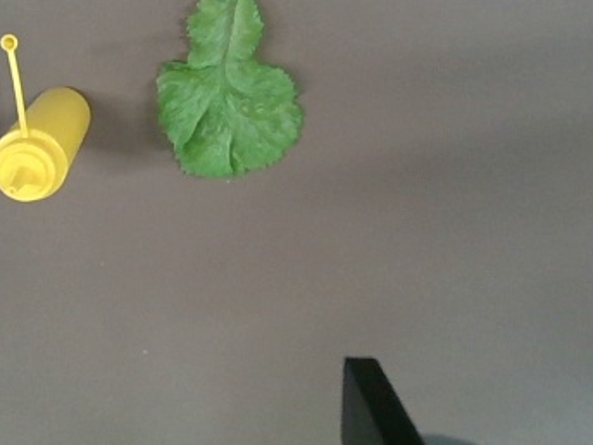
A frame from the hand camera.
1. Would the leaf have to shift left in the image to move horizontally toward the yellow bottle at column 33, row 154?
yes
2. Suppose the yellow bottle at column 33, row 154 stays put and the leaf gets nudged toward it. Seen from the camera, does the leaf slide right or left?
left
